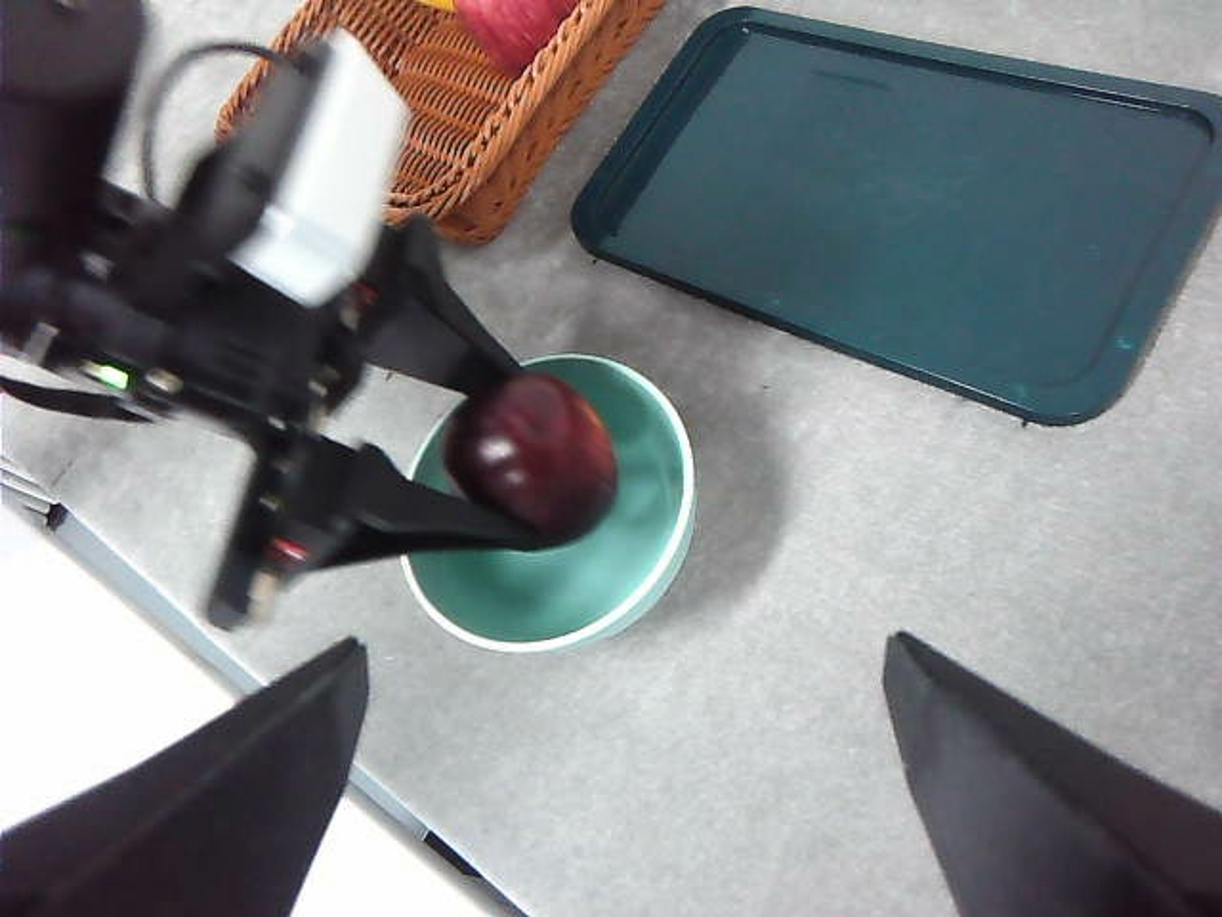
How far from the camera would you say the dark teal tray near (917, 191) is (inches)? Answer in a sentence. The range from the camera to the dark teal tray near (917, 191) is 15.2 inches.
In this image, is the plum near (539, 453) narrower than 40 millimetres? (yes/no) no
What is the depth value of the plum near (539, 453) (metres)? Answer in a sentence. The plum near (539, 453) is at a depth of 0.287 metres.
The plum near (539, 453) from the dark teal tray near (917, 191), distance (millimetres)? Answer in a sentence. The segment joining the plum near (539, 453) and the dark teal tray near (917, 191) has a length of 221 millimetres.
